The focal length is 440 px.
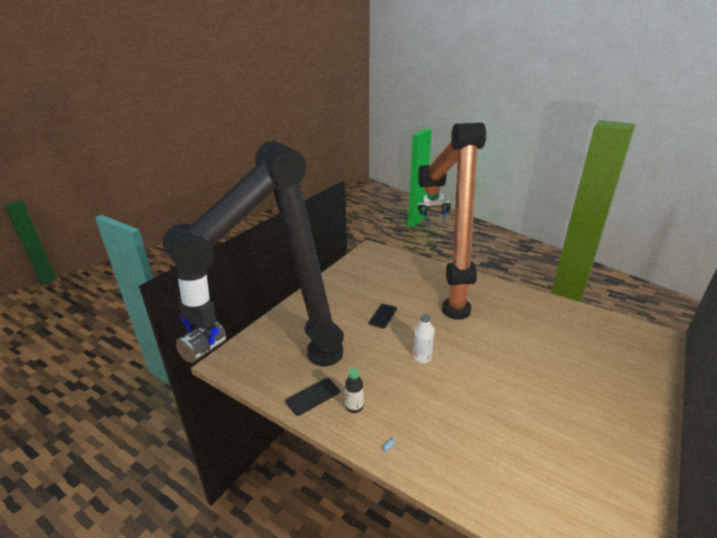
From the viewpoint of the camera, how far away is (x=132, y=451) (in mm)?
2232

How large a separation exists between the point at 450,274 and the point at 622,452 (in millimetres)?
731

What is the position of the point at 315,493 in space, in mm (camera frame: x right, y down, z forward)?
(-195, 1027, 2031)

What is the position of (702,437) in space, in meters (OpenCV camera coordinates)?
(0.810, 0.396, 1.047)

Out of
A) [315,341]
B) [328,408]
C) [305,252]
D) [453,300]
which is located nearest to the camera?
[305,252]

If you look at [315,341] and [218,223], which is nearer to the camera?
[218,223]

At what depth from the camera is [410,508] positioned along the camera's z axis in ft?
6.451

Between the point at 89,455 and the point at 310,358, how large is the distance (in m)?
1.538

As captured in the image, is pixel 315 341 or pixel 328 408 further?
pixel 315 341

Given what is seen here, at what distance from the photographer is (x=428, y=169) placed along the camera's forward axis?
1.654m

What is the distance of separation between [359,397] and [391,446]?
6.21 inches

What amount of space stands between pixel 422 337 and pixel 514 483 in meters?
0.482

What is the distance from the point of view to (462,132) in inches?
55.57

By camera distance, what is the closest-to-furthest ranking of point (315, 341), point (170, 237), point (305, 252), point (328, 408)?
point (170, 237)
point (305, 252)
point (328, 408)
point (315, 341)

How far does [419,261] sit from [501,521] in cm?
119.4

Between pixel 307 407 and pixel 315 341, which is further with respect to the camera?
pixel 315 341

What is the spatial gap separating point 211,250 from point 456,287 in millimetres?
915

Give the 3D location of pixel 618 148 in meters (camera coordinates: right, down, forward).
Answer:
(1.131, -0.523, 1.929)

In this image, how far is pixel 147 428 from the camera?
2353mm

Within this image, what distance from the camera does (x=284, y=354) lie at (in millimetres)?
1517

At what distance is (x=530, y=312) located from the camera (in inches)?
67.14

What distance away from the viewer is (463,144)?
142.9 cm

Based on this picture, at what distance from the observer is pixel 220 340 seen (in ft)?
3.964
